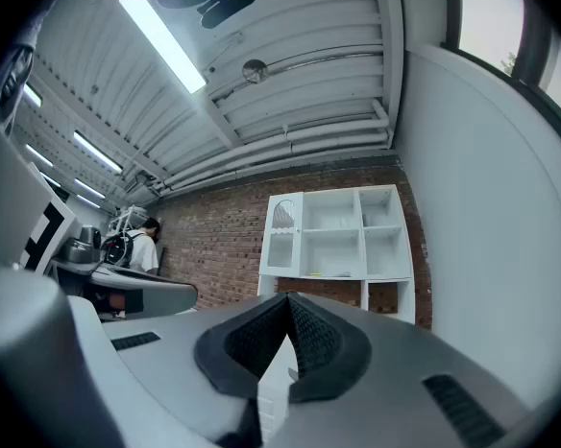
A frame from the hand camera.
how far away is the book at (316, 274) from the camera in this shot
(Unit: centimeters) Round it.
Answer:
about 90cm
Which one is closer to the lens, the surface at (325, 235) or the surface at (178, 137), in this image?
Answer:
the surface at (325, 235)
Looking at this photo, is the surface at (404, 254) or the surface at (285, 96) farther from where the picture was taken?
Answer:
the surface at (285, 96)
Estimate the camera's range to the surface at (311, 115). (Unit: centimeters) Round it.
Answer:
about 136cm
